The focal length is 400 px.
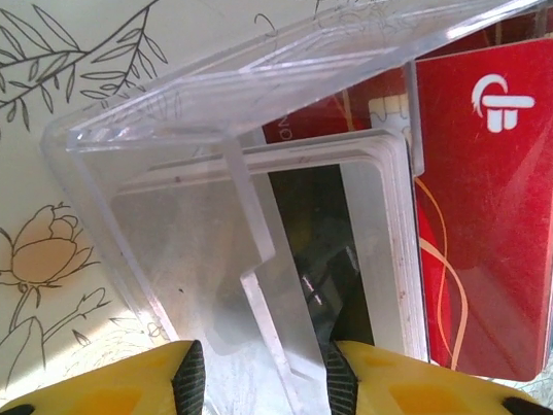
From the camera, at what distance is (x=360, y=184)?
6.8 cm

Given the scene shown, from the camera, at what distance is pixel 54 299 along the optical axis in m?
0.089

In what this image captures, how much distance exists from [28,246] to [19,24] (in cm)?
4.4

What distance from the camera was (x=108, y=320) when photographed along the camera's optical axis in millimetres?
99

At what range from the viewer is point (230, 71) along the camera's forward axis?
101 millimetres

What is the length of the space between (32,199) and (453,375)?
89 millimetres

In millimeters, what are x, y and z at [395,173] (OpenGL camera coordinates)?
(20, 6, -67)

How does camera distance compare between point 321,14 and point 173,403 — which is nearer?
point 173,403

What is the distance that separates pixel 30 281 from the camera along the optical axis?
85 mm

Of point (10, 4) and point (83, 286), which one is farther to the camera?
point (83, 286)

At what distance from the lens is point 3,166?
0.077 metres

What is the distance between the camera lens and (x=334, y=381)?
0.090m

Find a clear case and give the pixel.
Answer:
[237, 99]

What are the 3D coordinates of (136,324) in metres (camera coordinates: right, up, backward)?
(-0.037, -0.031, -0.104)

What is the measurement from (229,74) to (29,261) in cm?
6.3

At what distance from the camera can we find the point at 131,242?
0.305ft

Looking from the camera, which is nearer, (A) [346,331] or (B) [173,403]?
(B) [173,403]

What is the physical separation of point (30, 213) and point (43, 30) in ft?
0.121
